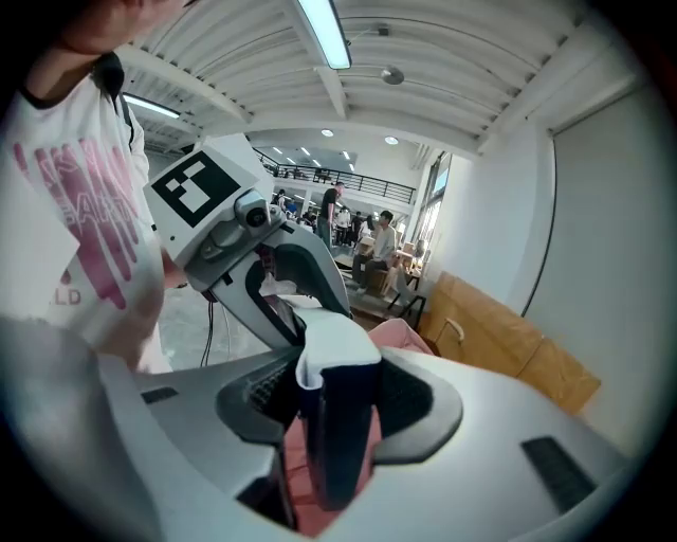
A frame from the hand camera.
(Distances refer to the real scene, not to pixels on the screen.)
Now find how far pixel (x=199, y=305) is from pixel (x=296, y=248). 1.93 meters
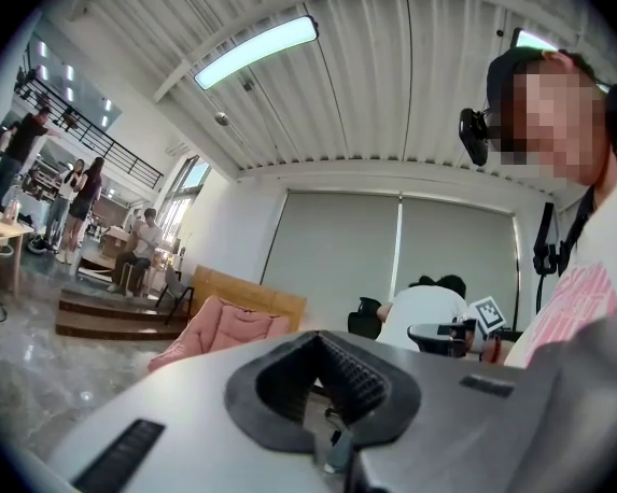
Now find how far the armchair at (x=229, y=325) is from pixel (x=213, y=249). 1.88 meters
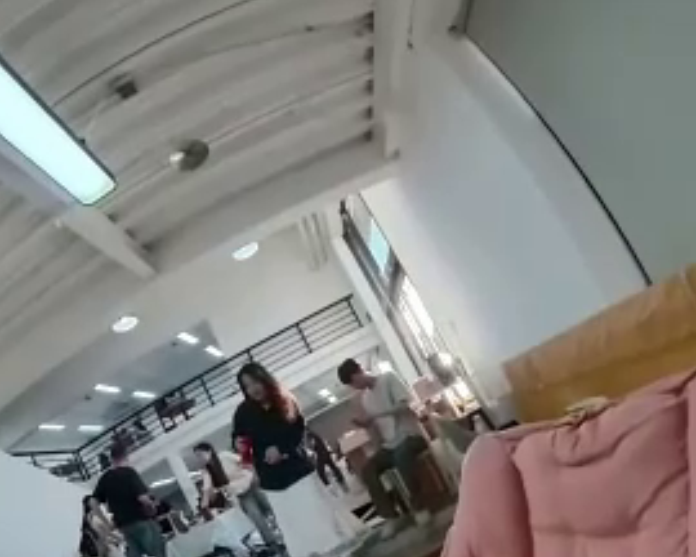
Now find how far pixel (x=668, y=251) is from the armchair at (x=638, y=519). 1.22 meters
